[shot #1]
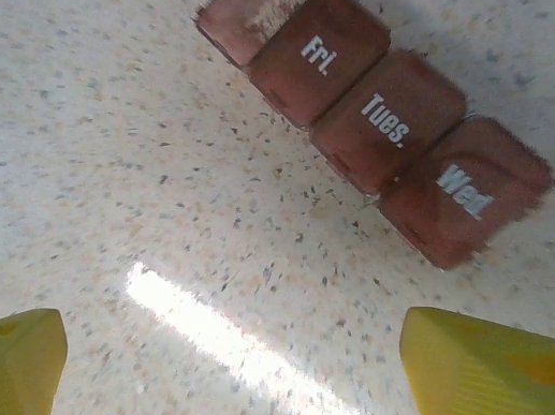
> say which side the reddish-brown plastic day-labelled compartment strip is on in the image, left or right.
Right
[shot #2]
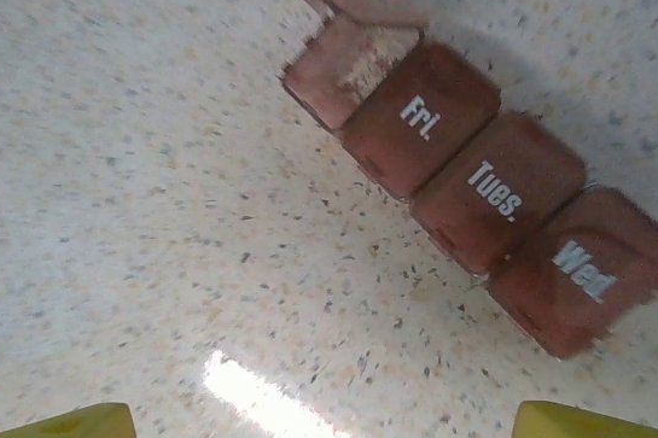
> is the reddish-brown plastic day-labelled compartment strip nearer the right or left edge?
Right
